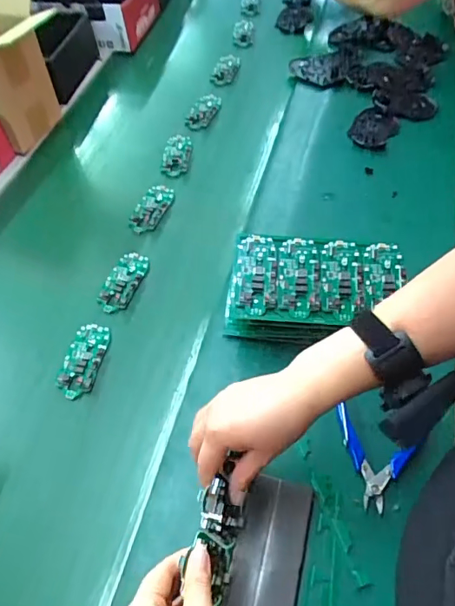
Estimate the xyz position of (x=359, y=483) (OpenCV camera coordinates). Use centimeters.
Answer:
(13.5, 18.4, 49.6)

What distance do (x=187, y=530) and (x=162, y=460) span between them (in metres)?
0.075

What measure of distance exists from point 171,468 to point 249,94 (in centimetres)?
68.5

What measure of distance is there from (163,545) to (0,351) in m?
0.313

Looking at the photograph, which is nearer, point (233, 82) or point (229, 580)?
point (229, 580)

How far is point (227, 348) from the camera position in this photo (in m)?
0.586

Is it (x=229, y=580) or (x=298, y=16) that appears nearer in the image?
(x=229, y=580)

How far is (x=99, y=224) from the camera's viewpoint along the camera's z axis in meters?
0.732

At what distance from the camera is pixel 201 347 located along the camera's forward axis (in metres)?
0.597

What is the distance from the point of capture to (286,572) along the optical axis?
1.475ft

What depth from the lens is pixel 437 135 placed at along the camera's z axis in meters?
0.823

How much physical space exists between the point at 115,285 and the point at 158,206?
14.4 cm

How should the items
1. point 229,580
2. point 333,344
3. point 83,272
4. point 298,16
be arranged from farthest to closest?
point 298,16
point 83,272
point 229,580
point 333,344

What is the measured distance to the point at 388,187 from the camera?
75.7 cm

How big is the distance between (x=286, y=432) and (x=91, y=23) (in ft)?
2.678

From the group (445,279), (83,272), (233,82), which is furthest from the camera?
(233,82)

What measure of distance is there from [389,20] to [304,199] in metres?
0.502

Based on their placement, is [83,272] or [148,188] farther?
[148,188]

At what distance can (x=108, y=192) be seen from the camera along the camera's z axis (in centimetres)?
77.7

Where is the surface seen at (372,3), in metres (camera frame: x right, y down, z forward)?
(0.256, -0.527, 0.853)

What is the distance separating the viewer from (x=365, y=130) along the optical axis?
32.07 inches

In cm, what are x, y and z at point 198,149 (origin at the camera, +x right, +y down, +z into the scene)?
(-4.8, -25.4, 80.2)

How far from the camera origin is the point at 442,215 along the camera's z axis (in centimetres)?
75.6
